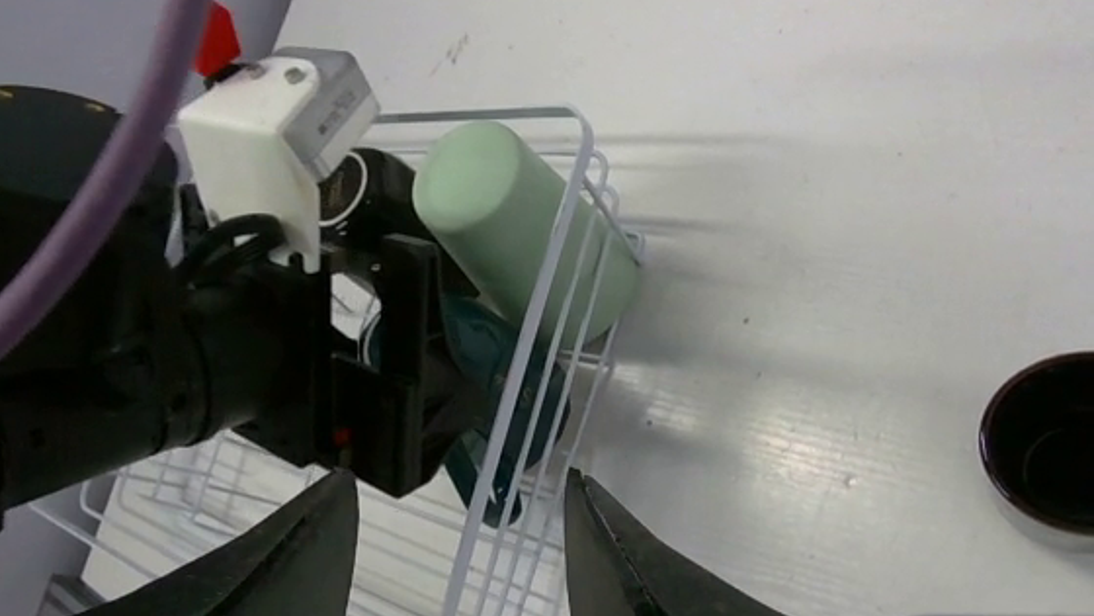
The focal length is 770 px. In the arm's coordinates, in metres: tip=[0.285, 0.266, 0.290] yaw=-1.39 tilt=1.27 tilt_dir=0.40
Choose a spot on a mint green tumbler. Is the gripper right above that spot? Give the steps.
Mint green tumbler: pixel (489, 196)
Where the gripper would land: (810, 588)
Gap right in the image ≈ -0.086 m
Gap up in the image ≈ 0.170 m
Image right, in the arm's axes = (cos(yaw), sin(yaw)) = (cos(-1.39), sin(-1.39)) = (0.180, -0.984)
Image up, in the arm's axes = (-sin(yaw), cos(yaw)) = (0.984, 0.180)
Move = gap right × image right + gap up × image up = -0.086 × (0.180, -0.984) + 0.170 × (0.984, 0.180) = (0.152, 0.115) m
Goal = tip + move = (0.285, 0.266) + (0.152, 0.115) = (0.437, 0.381) m
Length of the move = √(0.152² + 0.115²) = 0.191 m
Lined up (within 0.02 m)? 0.191 ≥ 0.02, so no
